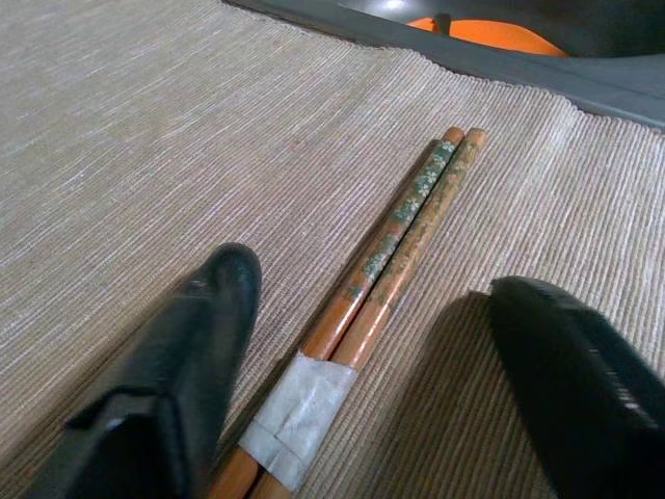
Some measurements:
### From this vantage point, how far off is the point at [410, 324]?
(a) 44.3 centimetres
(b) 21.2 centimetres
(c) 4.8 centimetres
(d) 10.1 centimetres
d

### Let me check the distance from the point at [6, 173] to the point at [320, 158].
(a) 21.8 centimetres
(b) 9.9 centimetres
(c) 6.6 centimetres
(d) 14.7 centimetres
b

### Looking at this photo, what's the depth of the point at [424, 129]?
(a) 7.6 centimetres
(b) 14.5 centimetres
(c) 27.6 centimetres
b

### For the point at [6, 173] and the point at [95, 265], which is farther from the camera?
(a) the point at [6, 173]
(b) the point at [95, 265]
a

